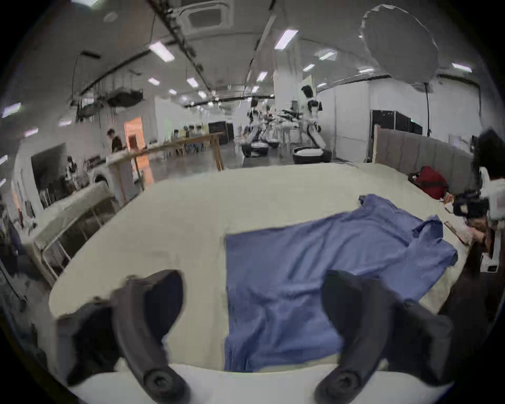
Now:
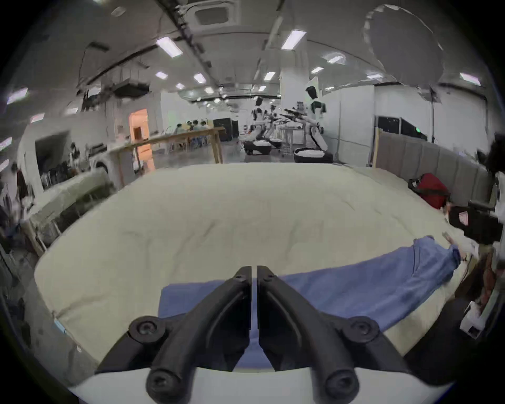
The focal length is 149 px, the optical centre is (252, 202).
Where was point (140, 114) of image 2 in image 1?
[134, 123]
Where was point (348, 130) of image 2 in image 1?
[345, 126]
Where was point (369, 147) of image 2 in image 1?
[365, 142]
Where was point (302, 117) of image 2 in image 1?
[299, 117]
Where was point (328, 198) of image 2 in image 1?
[338, 201]
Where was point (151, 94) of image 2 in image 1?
[145, 101]
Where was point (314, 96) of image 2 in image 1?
[310, 95]
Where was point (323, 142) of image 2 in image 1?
[321, 140]
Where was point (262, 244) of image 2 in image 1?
[290, 253]
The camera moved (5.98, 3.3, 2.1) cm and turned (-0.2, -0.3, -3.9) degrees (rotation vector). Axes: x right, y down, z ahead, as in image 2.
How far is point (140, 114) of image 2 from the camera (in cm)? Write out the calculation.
Same point in image 1: (134, 123)
Lens distortion: too large to triangulate
Depth ≈ 474.0 cm
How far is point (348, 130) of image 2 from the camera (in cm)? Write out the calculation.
Same point in image 1: (345, 126)
Lens distortion: too large to triangulate
Depth ≈ 249.1 cm
